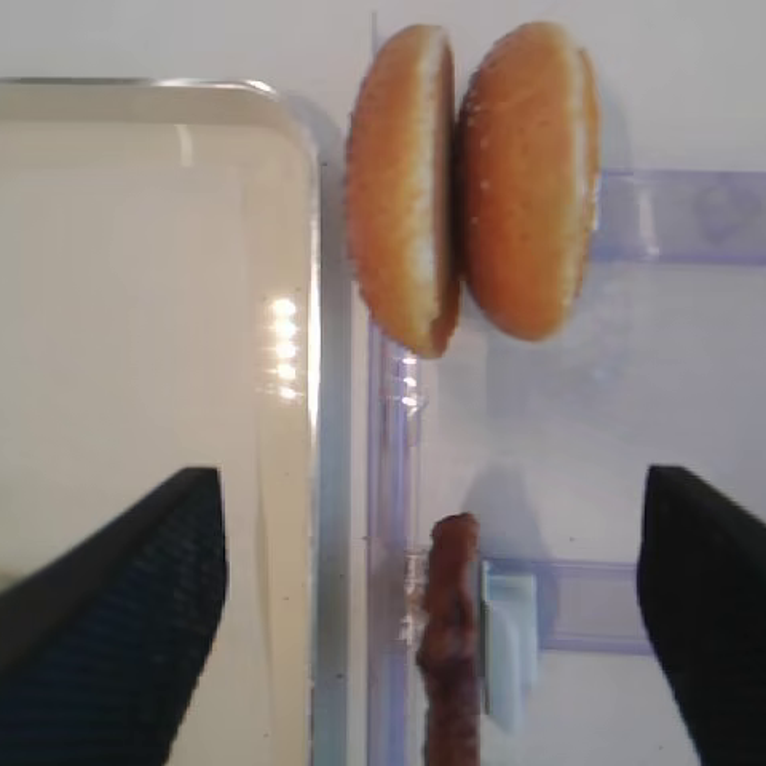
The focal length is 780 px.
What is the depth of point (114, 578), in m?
0.09
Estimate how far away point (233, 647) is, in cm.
31.0
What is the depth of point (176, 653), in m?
0.10
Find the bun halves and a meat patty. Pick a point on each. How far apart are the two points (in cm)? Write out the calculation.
Bun halves: at (469, 179), depth: about 21.2 cm
Meat patty: at (449, 640), depth: about 21.2 cm
Gap in the image plane: about 12.5 cm
Depth gap = 21.2 - 21.2 = 0.0 cm
Straight-line distance = sqrt(gap in the image plane^2 + depth gap^2) = sqrt(12.5^2 + 0.0^2) = 12.5 cm
